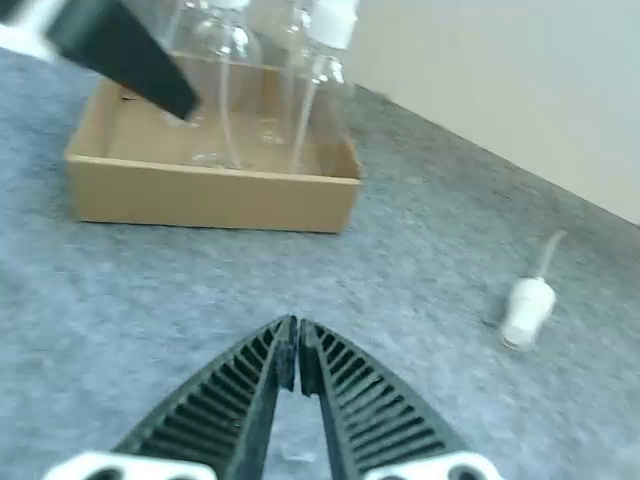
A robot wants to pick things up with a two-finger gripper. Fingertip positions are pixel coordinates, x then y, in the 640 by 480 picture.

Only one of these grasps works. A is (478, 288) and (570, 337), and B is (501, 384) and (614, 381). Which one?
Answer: A

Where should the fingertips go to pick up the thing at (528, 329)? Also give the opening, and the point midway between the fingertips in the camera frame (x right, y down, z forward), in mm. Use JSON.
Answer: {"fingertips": [[485, 297], [558, 338]], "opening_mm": 44, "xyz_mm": [109, 44, 259]}

